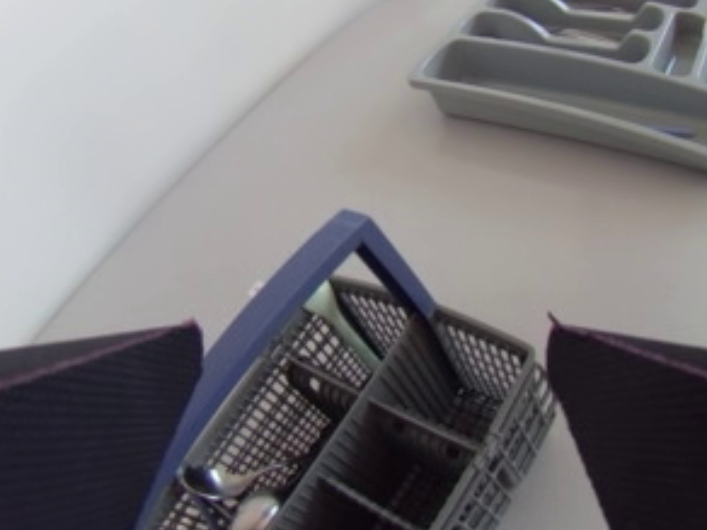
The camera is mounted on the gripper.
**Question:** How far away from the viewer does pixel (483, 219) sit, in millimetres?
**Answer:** 485 millimetres

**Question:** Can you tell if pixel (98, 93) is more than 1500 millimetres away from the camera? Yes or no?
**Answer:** No

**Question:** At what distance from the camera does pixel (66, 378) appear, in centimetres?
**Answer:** 6.7 centimetres

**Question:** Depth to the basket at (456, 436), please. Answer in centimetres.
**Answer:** 26.2 centimetres

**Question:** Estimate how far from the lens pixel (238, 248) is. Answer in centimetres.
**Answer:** 59.2 centimetres

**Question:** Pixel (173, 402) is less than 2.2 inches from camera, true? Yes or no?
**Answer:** No

